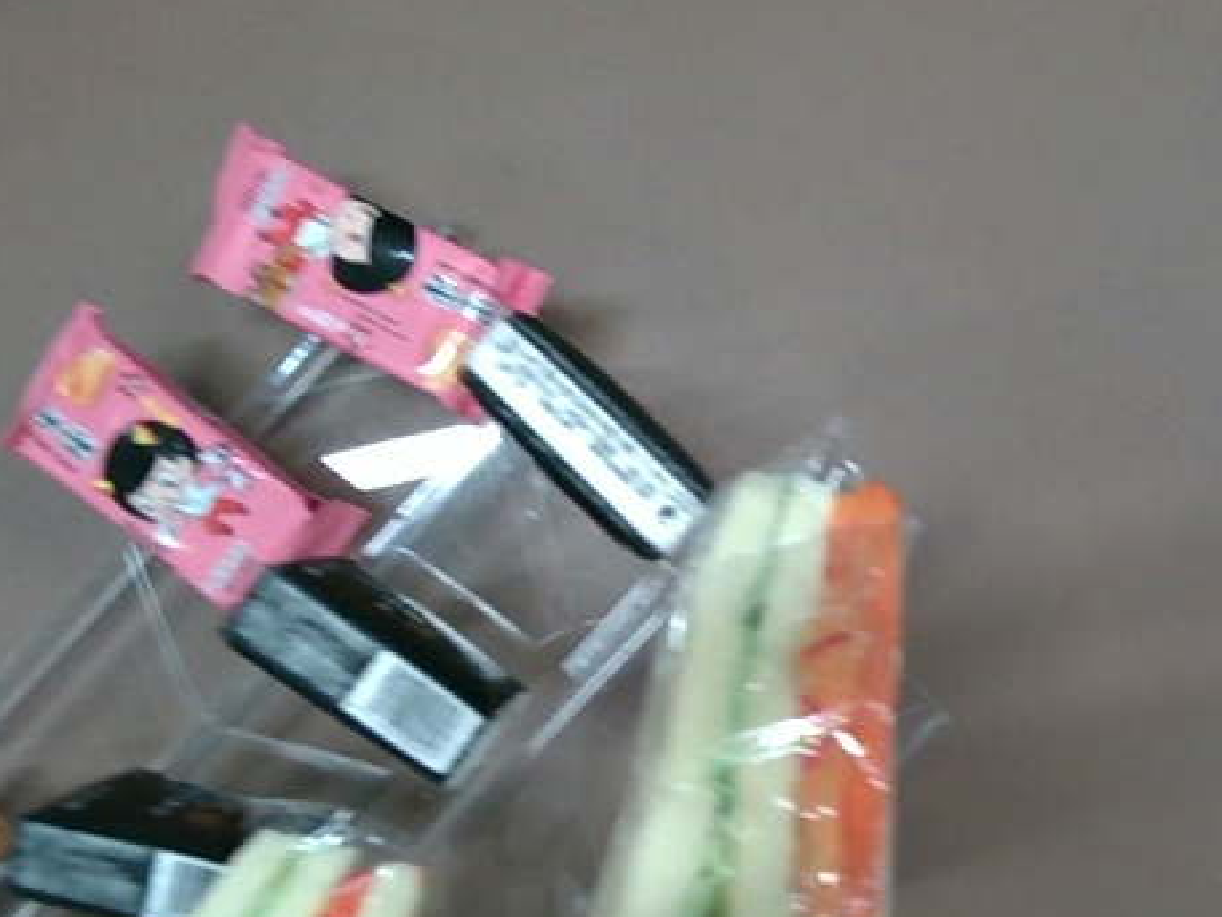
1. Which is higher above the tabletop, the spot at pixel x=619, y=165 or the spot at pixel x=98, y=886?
It's the spot at pixel x=98, y=886.
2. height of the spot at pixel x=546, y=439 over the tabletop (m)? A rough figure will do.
It's 0.14 m up.
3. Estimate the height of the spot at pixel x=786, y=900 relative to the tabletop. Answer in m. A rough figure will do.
Its height is 0.23 m.
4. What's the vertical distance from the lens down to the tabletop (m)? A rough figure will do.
It's 0.42 m up.
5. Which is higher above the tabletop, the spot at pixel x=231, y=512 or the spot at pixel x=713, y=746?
It's the spot at pixel x=713, y=746.
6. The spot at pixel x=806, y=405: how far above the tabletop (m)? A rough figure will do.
Its height is 0.00 m.
